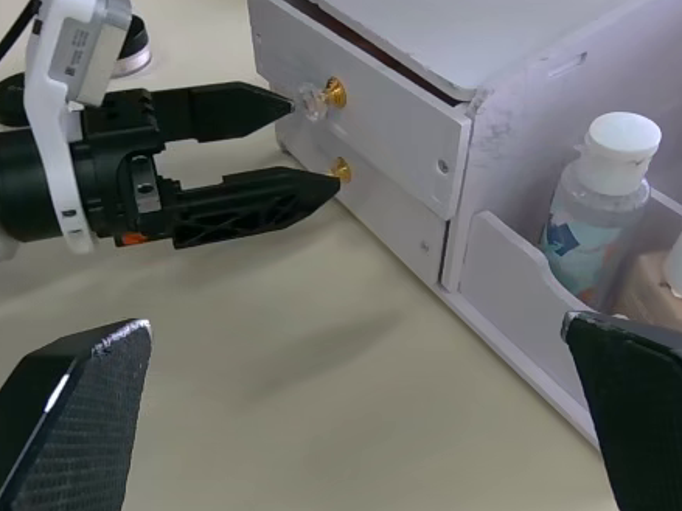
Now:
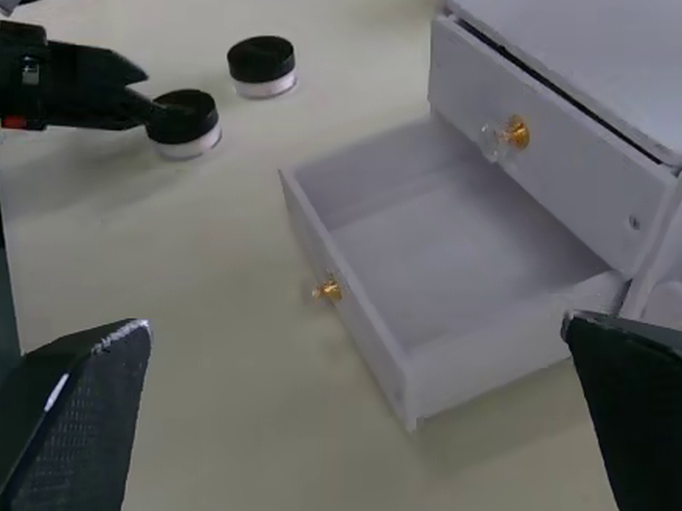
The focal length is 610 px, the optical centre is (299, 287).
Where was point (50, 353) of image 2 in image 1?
on the gripper
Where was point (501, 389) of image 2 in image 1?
[351, 334]
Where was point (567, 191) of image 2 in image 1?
[385, 139]
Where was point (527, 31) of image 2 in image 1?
out of view
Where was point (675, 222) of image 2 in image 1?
[472, 157]
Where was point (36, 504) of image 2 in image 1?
on the gripper
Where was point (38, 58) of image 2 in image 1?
moved
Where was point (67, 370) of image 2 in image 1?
on the gripper
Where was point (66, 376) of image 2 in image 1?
on the gripper
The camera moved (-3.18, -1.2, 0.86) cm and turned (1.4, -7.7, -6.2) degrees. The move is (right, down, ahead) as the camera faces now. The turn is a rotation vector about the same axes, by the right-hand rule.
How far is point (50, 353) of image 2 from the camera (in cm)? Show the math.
In image 1: it moves with the camera, so can't triangulate
Estimated depth ≈ 7.7 cm
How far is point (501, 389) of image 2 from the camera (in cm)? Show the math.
In image 1: (351, 334)
Lens distortion: small
Without the rotation = (351, 334) rotated by (-1.4, 7.7, 6.2) degrees = (429, 360)
Parallax in x = 429 - 501 = -72 px
Pixels from centre = 429 - 299 = 130 px
Depth = (focal length × move right - pixels from centre × move ahead) / parallax = (610 × (-3.18) - 130 × 0.86) / (-72) = (-1939.8 - 111.8) / (-72) = -2051.6 / (-72) = 28.5 cm
